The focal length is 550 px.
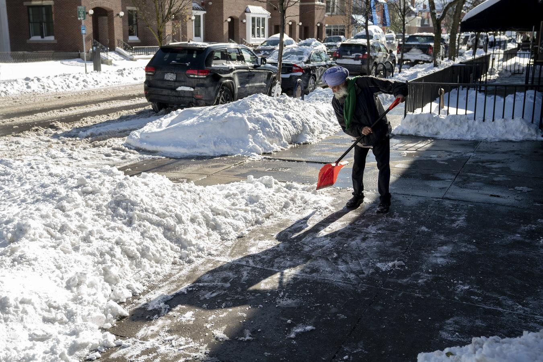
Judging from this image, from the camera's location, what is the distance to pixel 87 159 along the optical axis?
9.21 metres

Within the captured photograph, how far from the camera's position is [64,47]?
112 feet

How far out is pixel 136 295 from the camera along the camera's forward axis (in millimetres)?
4469

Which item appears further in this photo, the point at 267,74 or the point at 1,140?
the point at 267,74

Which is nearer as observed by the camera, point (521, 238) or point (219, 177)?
point (521, 238)

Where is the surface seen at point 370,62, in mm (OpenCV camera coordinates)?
(4193, -5046, 23312)

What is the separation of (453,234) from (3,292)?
4.12 m

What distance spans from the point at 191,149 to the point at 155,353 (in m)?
6.19

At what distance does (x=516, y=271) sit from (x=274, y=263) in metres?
2.11

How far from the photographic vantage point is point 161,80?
42.6ft

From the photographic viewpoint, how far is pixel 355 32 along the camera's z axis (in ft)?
216

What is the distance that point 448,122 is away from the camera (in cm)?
1113

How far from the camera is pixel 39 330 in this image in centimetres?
370

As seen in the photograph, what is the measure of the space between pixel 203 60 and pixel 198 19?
3490cm

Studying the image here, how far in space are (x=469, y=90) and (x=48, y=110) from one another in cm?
1292

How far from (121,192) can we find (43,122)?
27.8 feet

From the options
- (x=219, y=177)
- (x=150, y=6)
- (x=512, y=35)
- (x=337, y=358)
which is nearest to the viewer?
(x=337, y=358)

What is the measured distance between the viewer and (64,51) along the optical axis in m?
34.1

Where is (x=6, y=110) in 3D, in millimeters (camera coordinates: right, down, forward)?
(-7273, -1935, 15055)

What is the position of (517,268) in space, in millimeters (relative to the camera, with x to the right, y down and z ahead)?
(2142, 764, 4773)

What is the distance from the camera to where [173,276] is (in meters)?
4.79

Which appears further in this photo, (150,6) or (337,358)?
(150,6)

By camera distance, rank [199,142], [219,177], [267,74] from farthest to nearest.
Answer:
[267,74] > [199,142] > [219,177]
